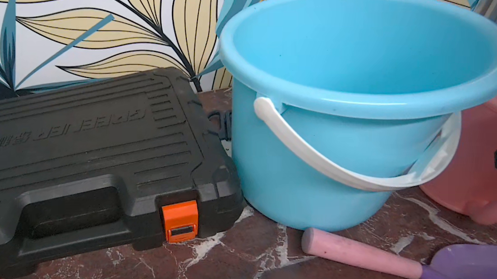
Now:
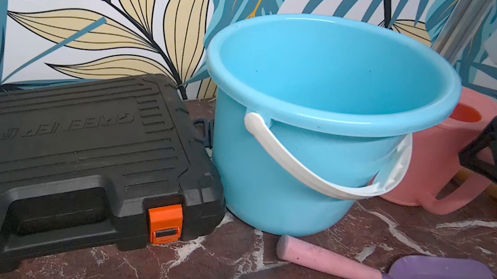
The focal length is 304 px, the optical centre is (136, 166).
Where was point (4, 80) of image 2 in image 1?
[17, 86]
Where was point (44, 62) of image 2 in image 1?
[55, 65]
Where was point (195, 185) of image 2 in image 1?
[210, 180]
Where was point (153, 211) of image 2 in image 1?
[166, 209]
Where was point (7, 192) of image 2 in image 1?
[20, 196]
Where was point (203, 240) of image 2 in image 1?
[222, 236]
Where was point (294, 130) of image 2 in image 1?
[310, 114]
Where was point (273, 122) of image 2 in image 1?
[285, 107]
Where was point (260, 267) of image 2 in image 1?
[284, 262]
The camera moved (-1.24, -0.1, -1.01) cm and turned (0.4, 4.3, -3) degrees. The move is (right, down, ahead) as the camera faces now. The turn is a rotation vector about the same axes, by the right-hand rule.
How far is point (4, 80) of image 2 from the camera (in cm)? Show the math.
In image 1: (17, 86)
Lens distortion: small, but non-square pixels can throw off triangulation
Estimated depth ≈ 55.6 cm
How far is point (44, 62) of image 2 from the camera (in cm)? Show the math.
In image 1: (55, 65)
Lens distortion: small, but non-square pixels can throw off triangulation
Estimated depth ≈ 54.6 cm
